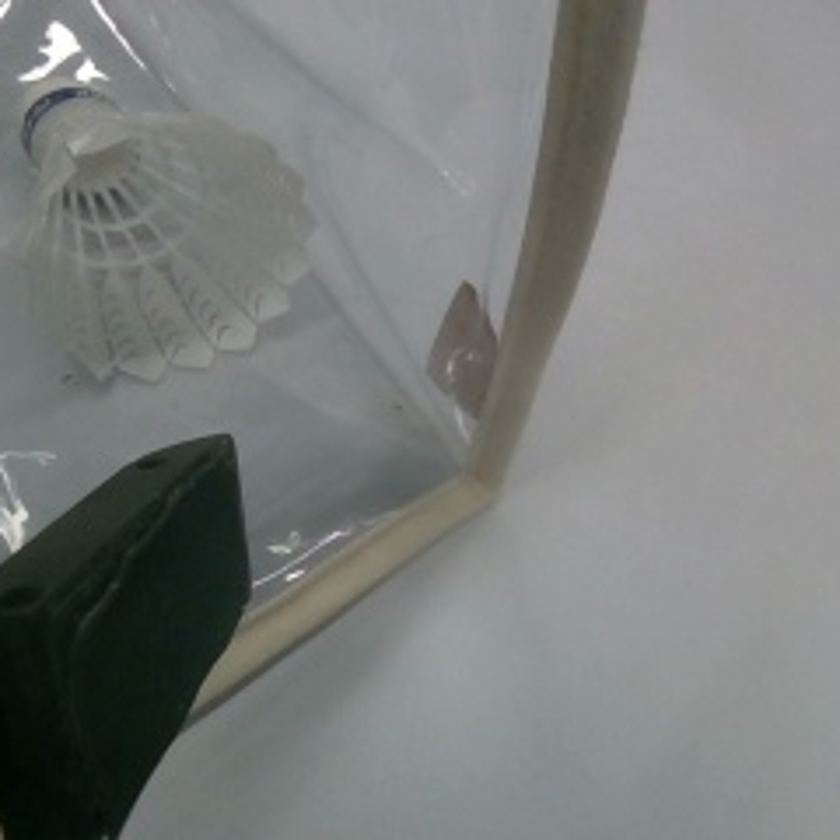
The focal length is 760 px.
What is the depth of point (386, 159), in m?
0.257
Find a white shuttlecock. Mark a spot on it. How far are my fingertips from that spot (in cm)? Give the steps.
Where the fingertips would meet: at (566, 470), depth: about 11.4 cm
White shuttlecock: at (173, 222), depth: about 18.9 cm
Forward = object depth - fingertip depth = 18.9 - 11.4 = 7.5 cm
Right of the fingertips: about -9.2 cm
Down from the fingertips: about -5.7 cm
Distance = sqrt(forward^2 + right^2 + down^2) = sqrt(7.5^2 + (-9.2)^2 + (-5.7)^2) = 13.2 cm
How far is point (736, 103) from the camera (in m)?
0.369
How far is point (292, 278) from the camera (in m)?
0.195
